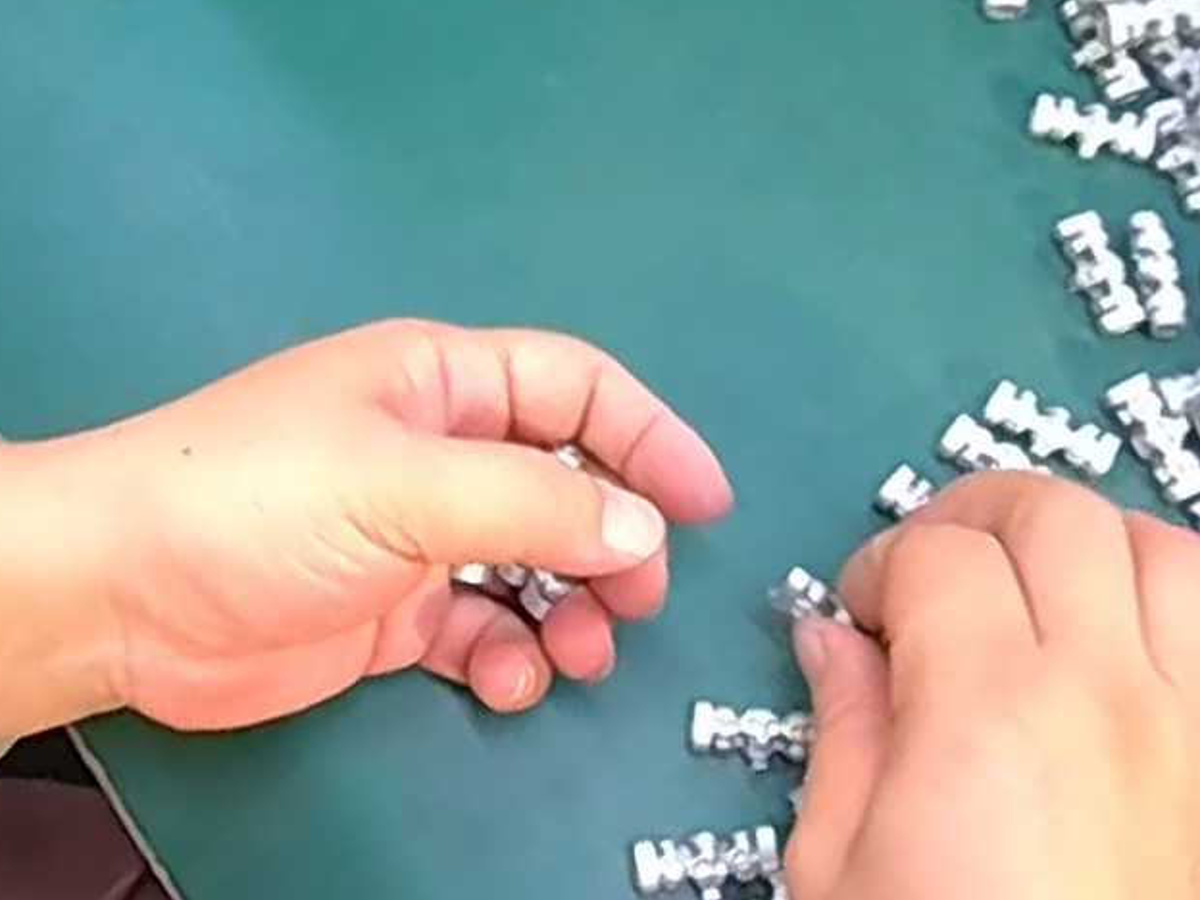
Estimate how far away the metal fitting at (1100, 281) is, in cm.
33.1
